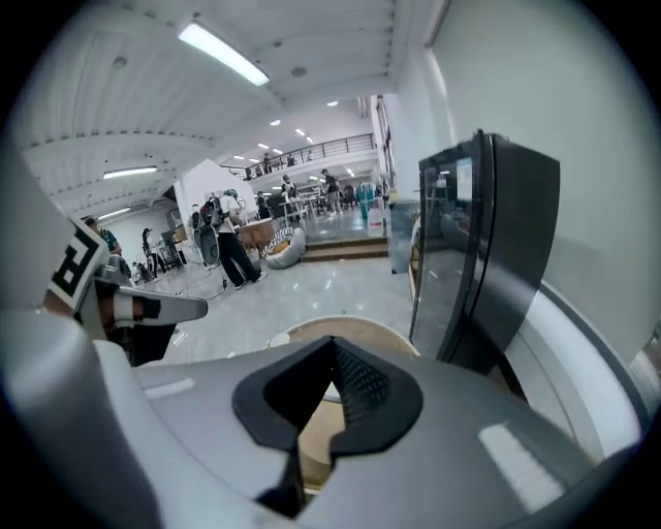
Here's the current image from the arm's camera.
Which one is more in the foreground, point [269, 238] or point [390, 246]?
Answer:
Point [390, 246] is closer to the camera.
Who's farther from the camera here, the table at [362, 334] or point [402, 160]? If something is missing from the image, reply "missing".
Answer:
That's point [402, 160].
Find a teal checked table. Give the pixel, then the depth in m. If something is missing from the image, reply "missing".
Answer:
missing
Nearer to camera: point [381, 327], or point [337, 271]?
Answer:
Should be point [381, 327].
